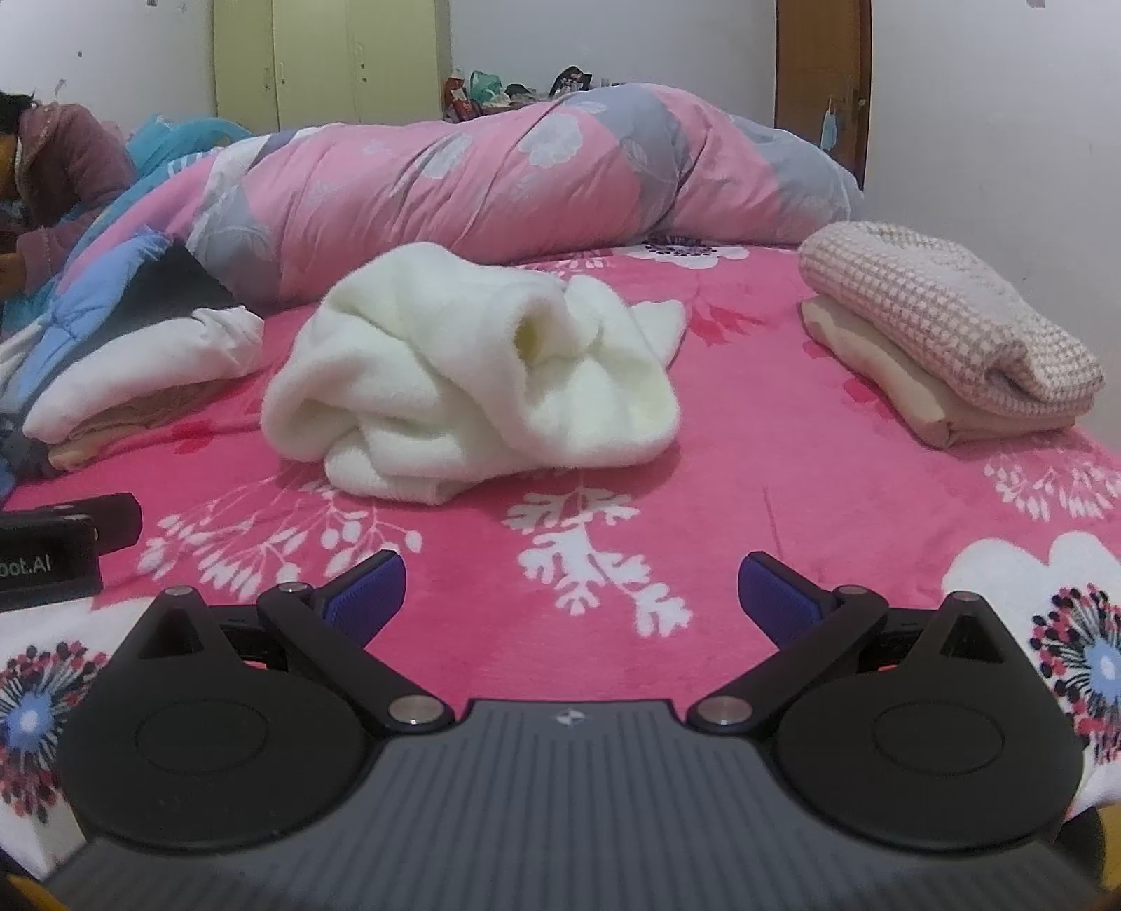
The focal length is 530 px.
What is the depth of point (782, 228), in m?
0.799
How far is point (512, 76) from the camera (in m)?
2.006
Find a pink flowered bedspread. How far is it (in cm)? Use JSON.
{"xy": [757, 477], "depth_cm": 32.4}
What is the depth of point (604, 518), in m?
0.293
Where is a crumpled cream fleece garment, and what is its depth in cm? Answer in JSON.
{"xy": [477, 379], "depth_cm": 25.8}
